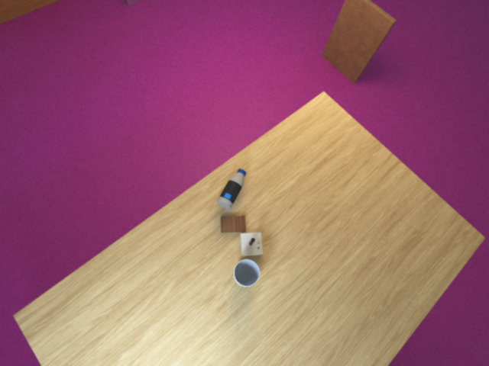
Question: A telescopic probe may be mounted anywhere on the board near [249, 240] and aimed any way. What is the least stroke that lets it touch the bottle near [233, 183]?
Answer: Approximately 0.081 m.

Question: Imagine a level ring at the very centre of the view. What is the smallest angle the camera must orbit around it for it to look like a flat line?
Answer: Approximately 67 deg.

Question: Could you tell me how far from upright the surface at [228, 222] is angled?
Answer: Approximately 90 deg.

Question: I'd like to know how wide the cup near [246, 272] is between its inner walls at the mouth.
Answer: Approximately 0.067 m.

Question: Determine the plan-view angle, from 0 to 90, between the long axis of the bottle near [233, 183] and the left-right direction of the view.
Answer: Approximately 63 deg.

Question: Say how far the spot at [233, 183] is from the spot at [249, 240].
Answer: Approximately 0.182 m.

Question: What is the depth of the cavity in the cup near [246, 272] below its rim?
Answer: Approximately 0.078 m.

